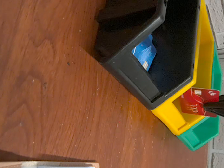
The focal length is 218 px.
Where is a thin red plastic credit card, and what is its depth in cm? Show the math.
Position in the image: (196, 103)
Opposite edges: (197, 115), (200, 88)
Size in pixels = sqrt((200 - 197)^2 + (115 - 88)^2) = 27 px
Real size: about 4.2 cm
Depth = focal length * real size / size in pixels = 218 * 4.2 / 27 = 33.9 cm
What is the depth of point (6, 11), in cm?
16.2
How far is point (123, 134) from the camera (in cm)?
29.6
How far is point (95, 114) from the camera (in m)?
0.246
